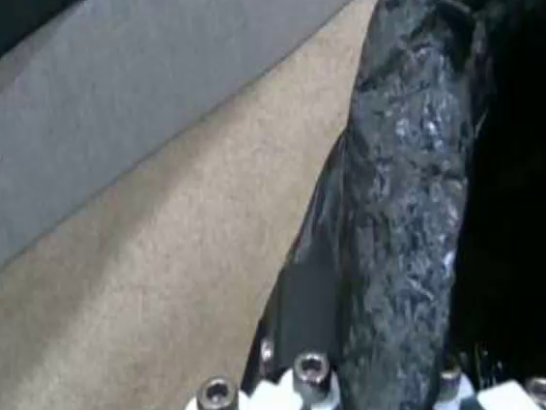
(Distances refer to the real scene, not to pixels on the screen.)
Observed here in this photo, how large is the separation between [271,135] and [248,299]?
0.188 m

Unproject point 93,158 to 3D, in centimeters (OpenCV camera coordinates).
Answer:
(-19.3, -3.7, 52.6)

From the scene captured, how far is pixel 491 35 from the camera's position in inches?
5.20

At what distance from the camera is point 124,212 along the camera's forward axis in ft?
1.797

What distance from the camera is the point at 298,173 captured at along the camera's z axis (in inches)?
23.03

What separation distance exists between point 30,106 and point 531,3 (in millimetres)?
427

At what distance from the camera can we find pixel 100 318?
18.86 inches

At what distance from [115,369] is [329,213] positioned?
0.379 m

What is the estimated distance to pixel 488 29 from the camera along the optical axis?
13.1 cm

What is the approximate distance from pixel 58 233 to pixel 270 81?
31.1 centimetres

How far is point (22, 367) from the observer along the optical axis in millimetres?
452

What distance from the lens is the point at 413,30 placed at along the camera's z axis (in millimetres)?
120

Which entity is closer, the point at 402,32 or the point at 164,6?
the point at 402,32

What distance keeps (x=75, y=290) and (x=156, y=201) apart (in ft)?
0.378

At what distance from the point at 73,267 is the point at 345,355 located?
1.539ft

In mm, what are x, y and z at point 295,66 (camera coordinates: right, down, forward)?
(34, -147, 687)

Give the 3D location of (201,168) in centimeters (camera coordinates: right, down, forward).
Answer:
(-8.5, -3.2, 58.4)

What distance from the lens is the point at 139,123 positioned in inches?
21.71

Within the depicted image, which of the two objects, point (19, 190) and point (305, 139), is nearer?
point (19, 190)

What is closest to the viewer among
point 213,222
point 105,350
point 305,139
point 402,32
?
point 402,32

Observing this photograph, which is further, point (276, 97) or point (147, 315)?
point (276, 97)

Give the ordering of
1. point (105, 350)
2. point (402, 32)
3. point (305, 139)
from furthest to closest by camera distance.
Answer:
point (305, 139)
point (105, 350)
point (402, 32)

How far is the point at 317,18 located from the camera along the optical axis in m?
0.714
